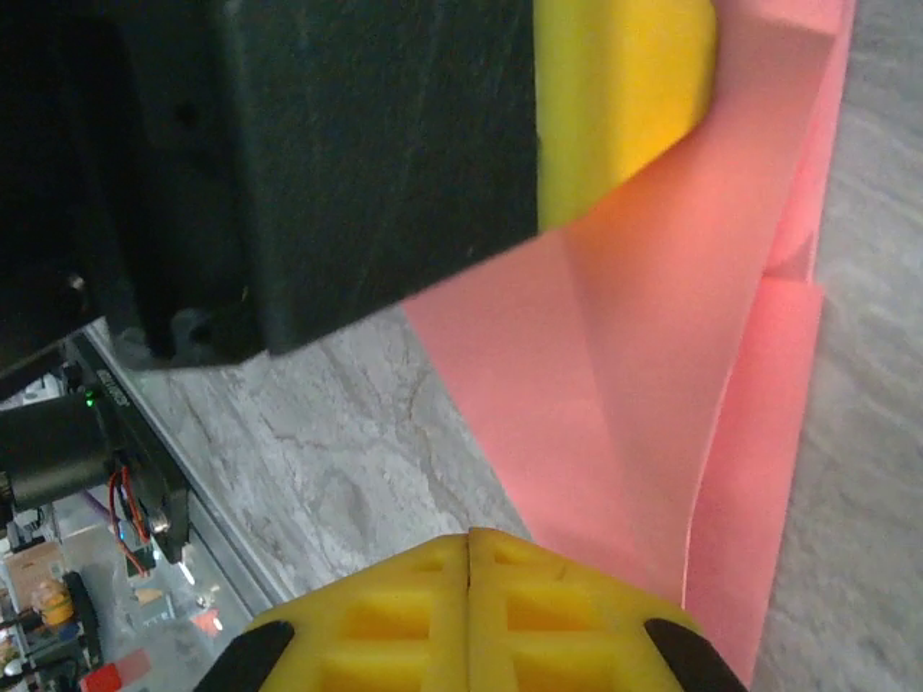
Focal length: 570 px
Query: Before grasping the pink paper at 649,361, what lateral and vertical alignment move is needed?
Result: right 3.2 cm; up 2.7 cm
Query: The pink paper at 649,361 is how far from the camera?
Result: 10.0 cm
